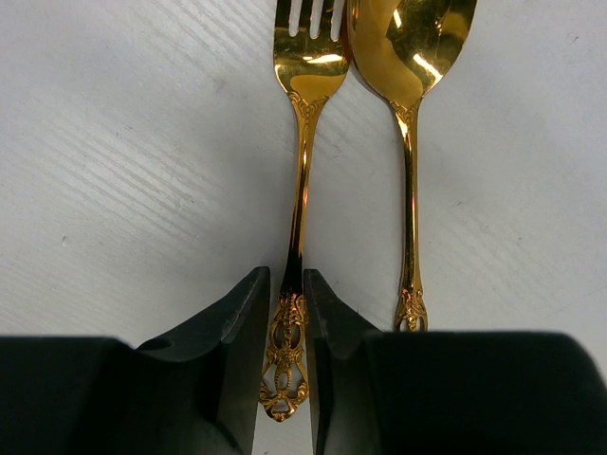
Prompt: Could you estimate how far the gold fork at (303,181) is from the camera? (in cm) A rough figure will do.
Response: The camera is 14 cm from the gold fork at (303,181).

Prompt: What's the range from the camera to the gold spoon at (410,181)? (in cm) A rough figure will do.
Response: 14 cm, roughly.

Prompt: Could you check if the surface at (92,207) is closer to the camera than 8.3 cm? Reply YES or NO.
Response: NO

Prompt: Could you estimate how far the surface at (256,253) is from the camera? (in cm) A rough figure will do.
Response: Estimated at 15 cm.

Prompt: Camera distance of the surface at (373,147)? (in cm) A rough figure will do.
Response: Around 14 cm.

Prompt: So which is further, the surface at (230,346) or the surface at (516,99)?
Response: It's the surface at (516,99).

